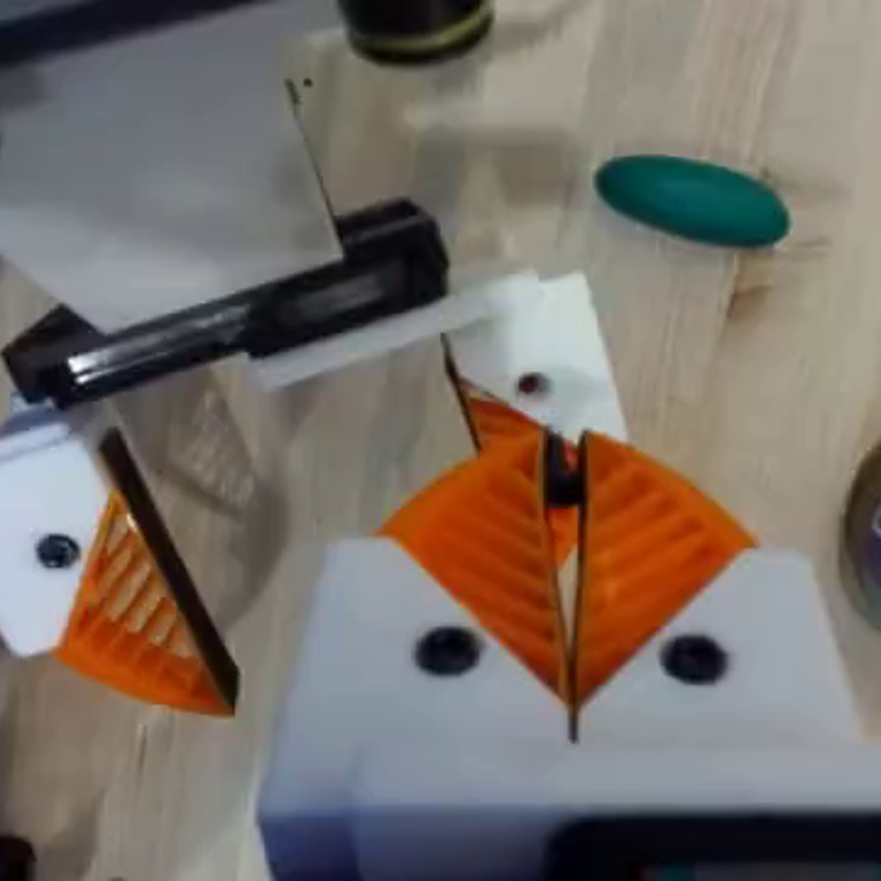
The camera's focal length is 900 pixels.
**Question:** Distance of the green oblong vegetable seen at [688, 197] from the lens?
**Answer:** Estimated at 38.6 centimeters.

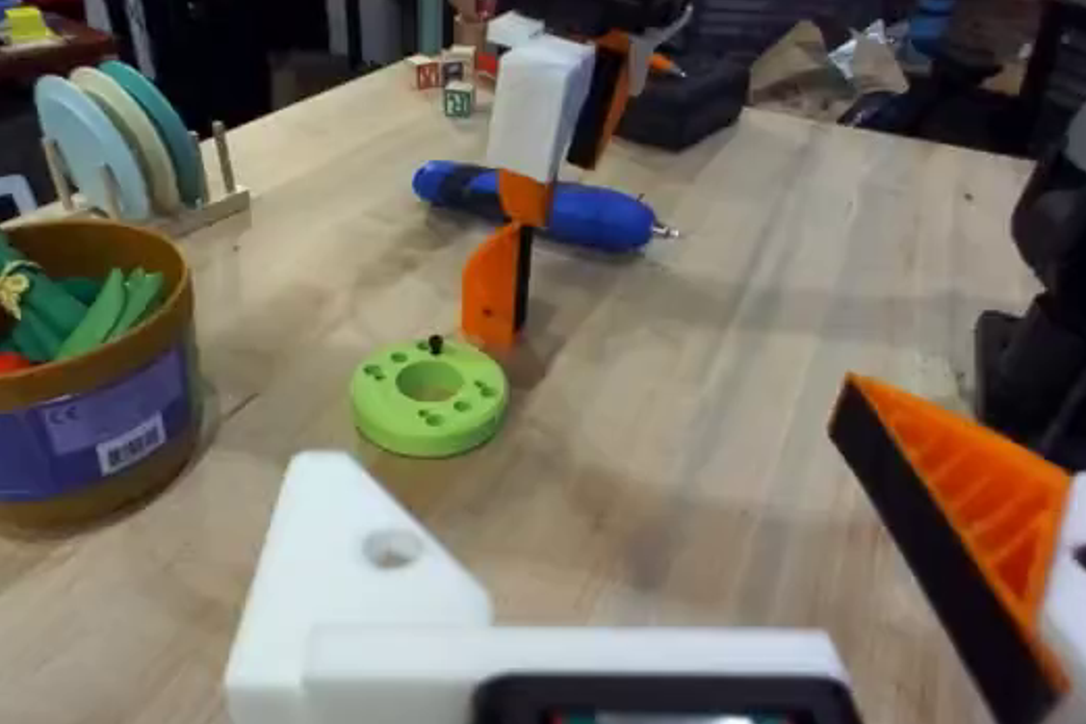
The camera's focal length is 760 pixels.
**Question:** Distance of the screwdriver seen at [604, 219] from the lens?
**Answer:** Estimated at 57.5 centimeters.

